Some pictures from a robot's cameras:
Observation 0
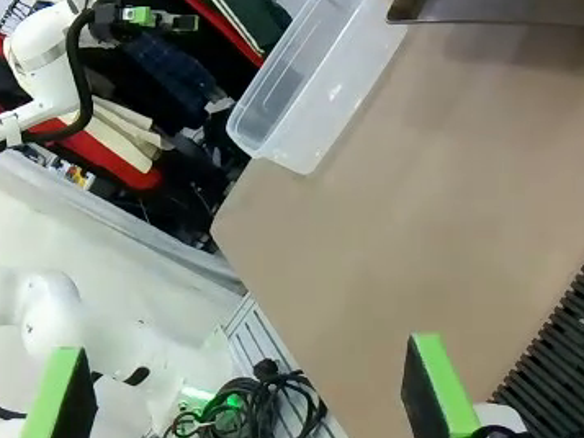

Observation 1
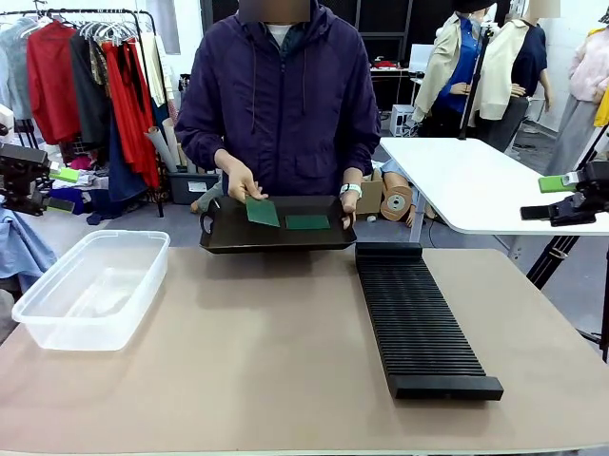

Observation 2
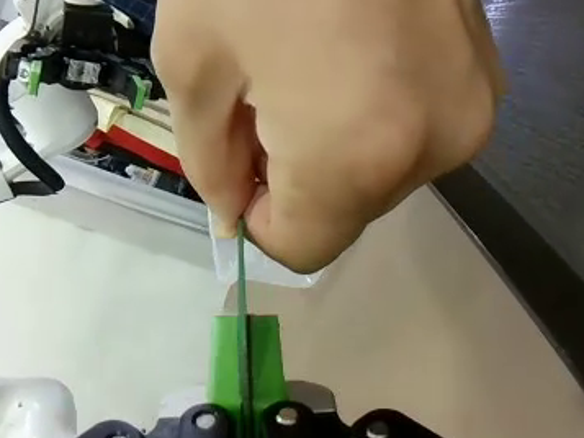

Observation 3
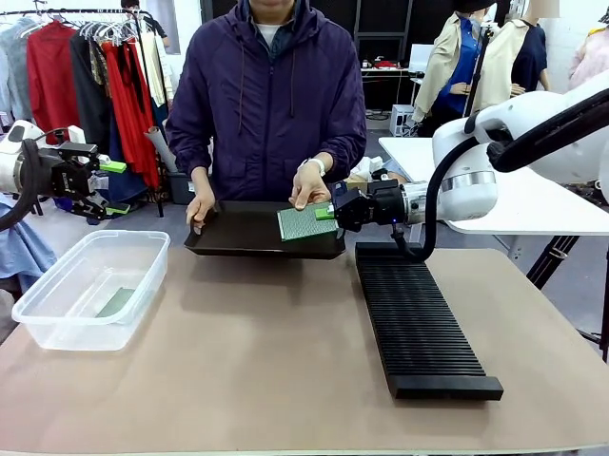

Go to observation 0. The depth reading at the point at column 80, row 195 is 2.23 meters.
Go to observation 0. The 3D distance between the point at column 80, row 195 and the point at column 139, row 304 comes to 0.52 meters.
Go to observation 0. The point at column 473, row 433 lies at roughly 0.12 meters from the camera.
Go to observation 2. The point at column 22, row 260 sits 1.73 meters from the camera.
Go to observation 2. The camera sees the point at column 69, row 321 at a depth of 1.84 meters.
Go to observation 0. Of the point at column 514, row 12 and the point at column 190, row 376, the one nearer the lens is the point at column 514, row 12.
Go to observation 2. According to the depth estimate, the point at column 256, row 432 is 0.13 meters from the camera.
